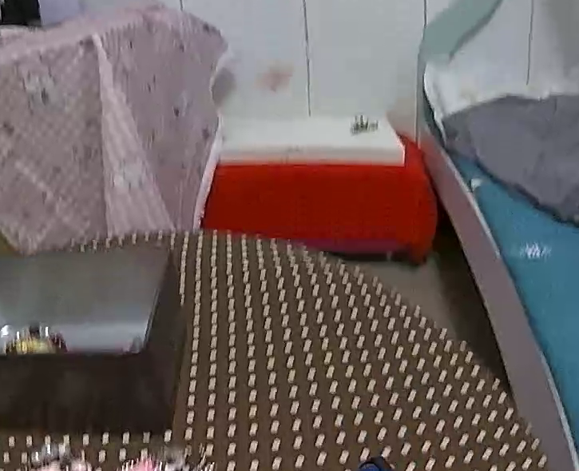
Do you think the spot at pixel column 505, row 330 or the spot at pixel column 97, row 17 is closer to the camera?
The spot at pixel column 505, row 330
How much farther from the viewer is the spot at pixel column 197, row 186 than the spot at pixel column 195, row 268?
0.988m
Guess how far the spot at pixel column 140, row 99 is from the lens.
1.001m
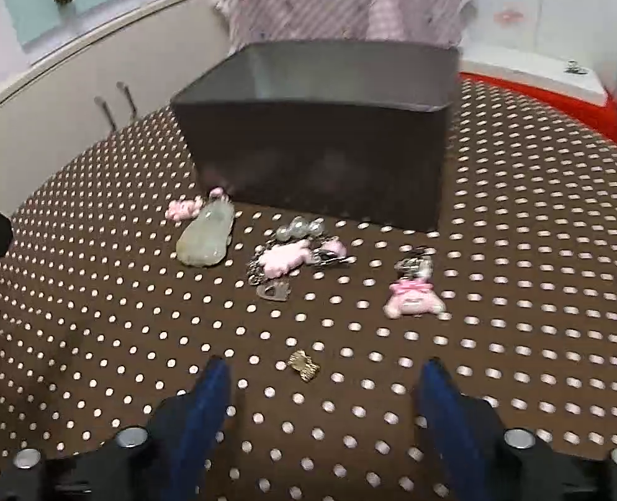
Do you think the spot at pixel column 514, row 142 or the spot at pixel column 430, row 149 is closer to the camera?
The spot at pixel column 430, row 149
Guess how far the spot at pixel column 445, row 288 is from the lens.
0.160m
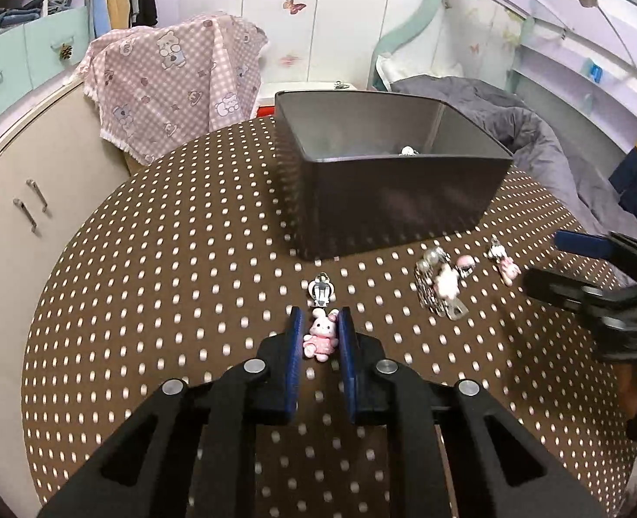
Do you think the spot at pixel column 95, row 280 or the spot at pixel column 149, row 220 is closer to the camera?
The spot at pixel column 95, row 280
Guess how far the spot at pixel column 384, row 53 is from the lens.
1.183m
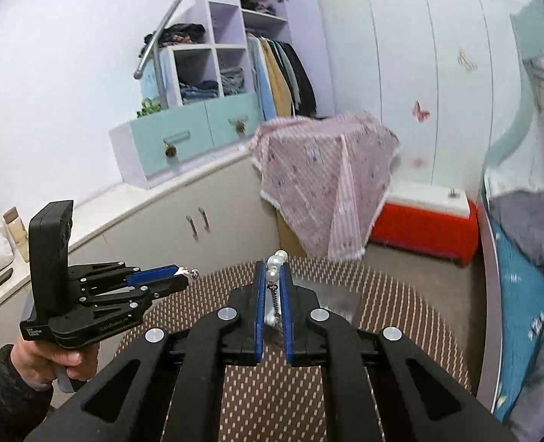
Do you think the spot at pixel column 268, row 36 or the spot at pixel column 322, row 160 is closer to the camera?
The spot at pixel column 322, row 160
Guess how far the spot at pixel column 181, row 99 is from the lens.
0.860m
